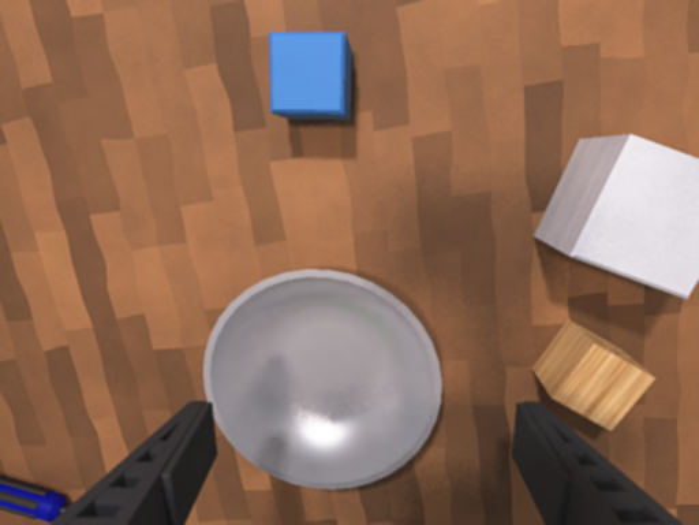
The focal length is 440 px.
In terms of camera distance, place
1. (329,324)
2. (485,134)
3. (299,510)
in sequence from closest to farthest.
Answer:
(485,134)
(329,324)
(299,510)

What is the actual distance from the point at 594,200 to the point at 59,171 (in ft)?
0.711

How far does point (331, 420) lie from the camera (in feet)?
0.679

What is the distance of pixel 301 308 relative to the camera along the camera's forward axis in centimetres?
19.6

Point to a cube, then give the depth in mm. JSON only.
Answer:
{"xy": [591, 375], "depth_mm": 168}

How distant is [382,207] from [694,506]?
20.1 centimetres

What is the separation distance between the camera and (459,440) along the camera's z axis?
209 millimetres

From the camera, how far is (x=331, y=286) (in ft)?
0.604

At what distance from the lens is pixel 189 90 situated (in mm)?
184

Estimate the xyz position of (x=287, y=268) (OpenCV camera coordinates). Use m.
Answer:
(-0.028, 0.003, 0.198)

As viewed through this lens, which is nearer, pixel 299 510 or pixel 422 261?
pixel 422 261

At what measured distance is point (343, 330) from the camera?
0.649 feet

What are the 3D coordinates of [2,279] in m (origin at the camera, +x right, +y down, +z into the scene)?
(-0.167, 0.008, 0.213)

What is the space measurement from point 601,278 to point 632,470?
95 millimetres

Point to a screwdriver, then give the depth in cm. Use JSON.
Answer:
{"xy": [30, 499], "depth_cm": 22.8}

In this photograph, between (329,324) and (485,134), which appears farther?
(329,324)

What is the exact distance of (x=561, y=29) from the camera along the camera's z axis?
16.6 centimetres

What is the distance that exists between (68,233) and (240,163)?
0.089 m

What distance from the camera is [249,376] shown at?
0.201 m

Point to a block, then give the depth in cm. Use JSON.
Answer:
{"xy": [628, 211], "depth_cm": 14.0}

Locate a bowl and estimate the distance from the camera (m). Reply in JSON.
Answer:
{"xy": [322, 379], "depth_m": 0.204}
